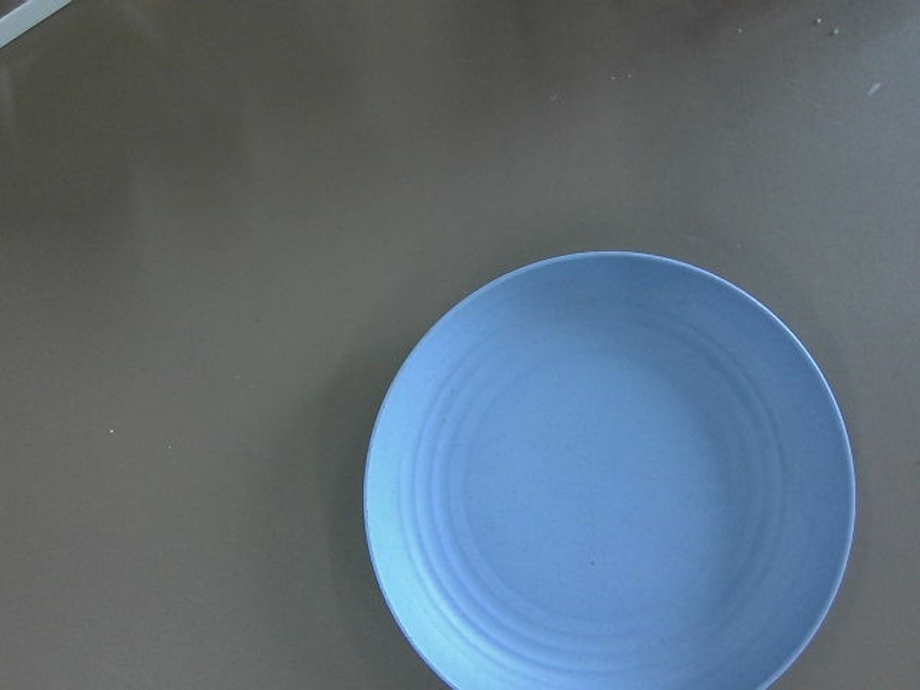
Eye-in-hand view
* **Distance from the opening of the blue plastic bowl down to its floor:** 1.9 centimeters
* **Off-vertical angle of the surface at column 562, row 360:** 84°
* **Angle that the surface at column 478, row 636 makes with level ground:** 18°
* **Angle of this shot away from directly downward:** 2°
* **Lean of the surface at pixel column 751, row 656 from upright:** 63°
